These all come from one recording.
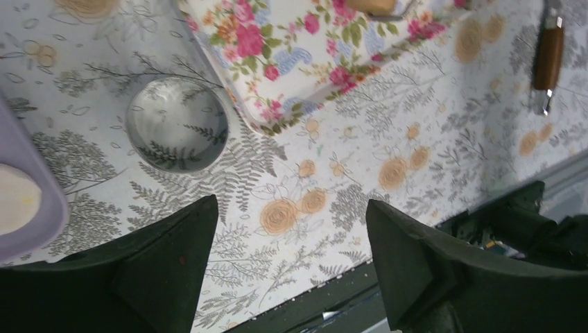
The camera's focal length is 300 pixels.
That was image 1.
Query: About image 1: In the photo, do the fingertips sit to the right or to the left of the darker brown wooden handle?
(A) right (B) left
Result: (B) left
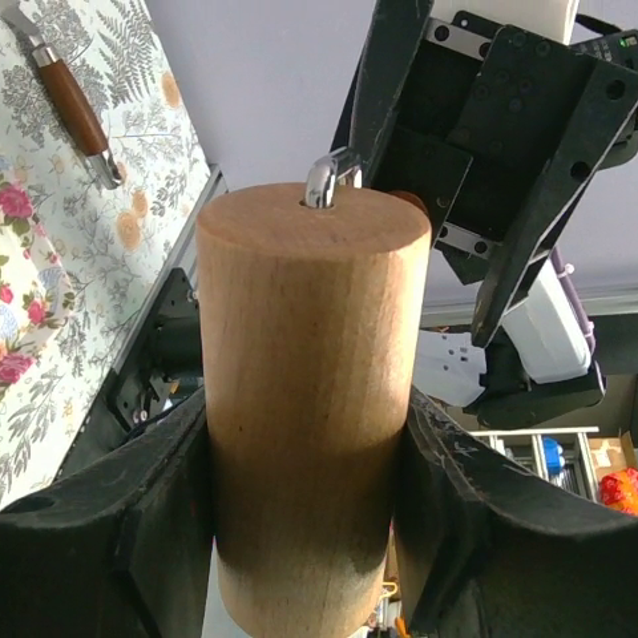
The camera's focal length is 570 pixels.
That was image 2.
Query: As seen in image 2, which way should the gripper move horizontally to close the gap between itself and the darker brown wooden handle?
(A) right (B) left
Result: (B) left
